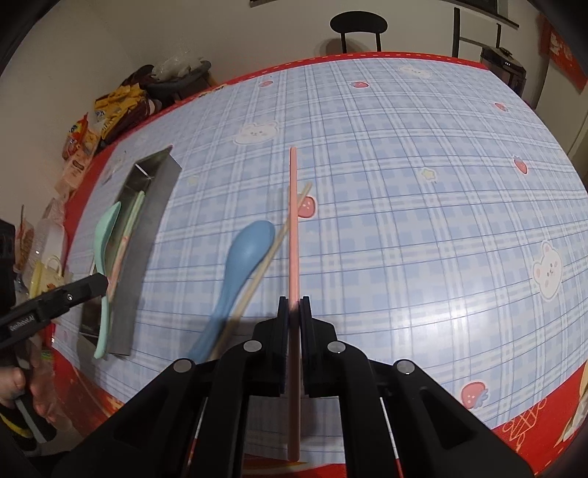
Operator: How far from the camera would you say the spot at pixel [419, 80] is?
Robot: About 26.7 centimetres.
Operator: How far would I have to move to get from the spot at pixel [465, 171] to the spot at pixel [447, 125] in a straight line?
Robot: About 8.3 centimetres.
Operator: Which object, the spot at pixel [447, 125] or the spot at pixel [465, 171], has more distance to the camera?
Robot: The spot at pixel [447, 125].
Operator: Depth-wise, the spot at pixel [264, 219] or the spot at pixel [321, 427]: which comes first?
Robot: The spot at pixel [321, 427].
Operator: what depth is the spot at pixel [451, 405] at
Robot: About 4.2 centimetres.
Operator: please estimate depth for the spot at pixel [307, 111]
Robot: About 28.1 centimetres.
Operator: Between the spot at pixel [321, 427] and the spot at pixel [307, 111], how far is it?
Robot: About 36.2 centimetres.
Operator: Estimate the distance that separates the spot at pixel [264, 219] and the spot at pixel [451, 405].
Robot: About 20.6 centimetres.
